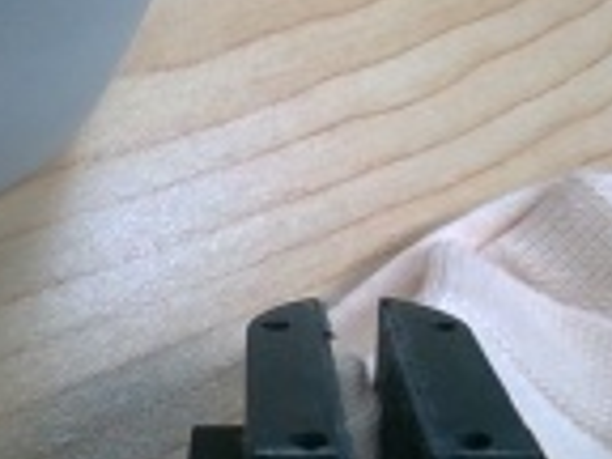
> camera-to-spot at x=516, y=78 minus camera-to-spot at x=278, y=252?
4.9 centimetres
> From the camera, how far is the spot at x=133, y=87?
14.1 centimetres
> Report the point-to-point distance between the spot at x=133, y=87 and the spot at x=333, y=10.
4.7 centimetres
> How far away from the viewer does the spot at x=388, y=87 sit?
16.7 centimetres
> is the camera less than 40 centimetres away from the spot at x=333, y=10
Yep
